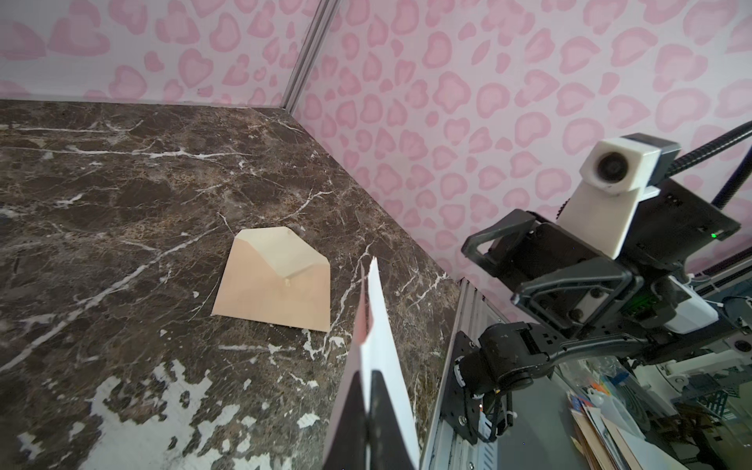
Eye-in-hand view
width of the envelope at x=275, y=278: 0.156 metres.
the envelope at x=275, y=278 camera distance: 0.384 metres.
